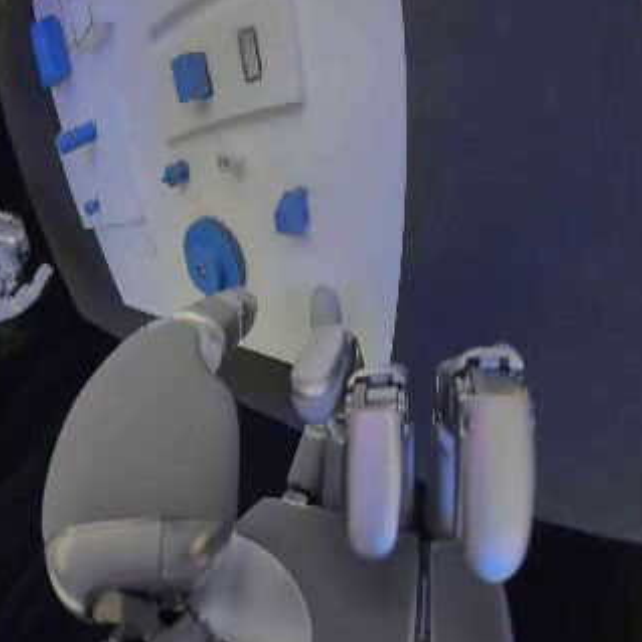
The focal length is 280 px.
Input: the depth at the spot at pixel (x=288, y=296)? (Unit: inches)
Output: around 8.4 in
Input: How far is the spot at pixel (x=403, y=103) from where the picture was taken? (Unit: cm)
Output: around 11.7 cm
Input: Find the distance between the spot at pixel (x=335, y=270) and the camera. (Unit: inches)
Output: around 7.3 in
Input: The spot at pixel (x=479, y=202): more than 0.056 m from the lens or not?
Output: yes
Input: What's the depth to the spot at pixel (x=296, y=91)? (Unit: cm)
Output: around 12.5 cm
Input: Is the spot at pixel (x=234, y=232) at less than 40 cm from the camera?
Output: yes
